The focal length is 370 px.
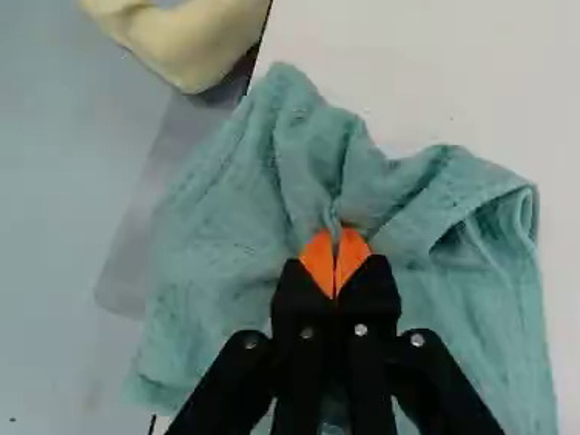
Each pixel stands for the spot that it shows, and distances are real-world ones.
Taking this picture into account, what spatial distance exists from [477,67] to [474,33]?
2.4 centimetres

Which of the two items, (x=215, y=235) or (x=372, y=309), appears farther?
(x=215, y=235)

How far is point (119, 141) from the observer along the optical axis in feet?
3.778

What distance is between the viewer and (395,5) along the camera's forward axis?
0.702ft

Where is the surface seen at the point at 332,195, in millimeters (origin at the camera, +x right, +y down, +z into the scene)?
(22, -12, 188)

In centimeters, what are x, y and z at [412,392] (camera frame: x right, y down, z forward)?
(4.0, 5.7, 12.1)

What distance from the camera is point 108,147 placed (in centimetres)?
115.5

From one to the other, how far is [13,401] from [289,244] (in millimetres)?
1222

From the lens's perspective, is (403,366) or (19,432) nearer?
(403,366)

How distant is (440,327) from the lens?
0.165 meters

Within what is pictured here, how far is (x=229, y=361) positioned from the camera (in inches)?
4.91

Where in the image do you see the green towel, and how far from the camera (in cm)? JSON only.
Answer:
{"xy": [478, 301], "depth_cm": 16.4}

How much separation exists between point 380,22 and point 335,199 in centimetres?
11.9

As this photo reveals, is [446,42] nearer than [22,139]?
Yes

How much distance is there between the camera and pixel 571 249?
0.169m

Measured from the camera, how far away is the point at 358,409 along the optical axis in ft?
0.346

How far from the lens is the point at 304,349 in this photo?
0.126m

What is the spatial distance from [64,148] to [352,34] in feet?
3.986
